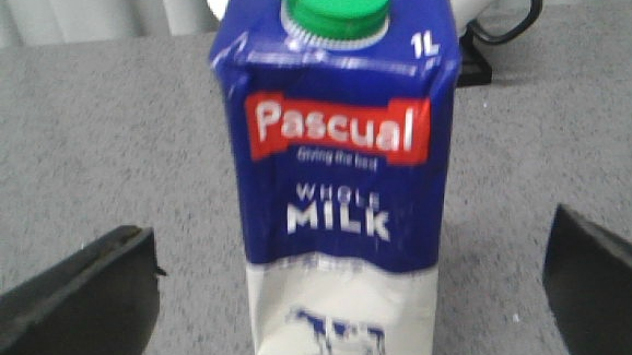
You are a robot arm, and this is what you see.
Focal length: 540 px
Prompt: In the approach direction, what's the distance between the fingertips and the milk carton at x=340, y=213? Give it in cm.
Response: 6.0

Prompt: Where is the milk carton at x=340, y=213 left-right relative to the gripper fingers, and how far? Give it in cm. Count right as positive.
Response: -0.2

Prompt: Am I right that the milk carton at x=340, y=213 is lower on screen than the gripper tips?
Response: no

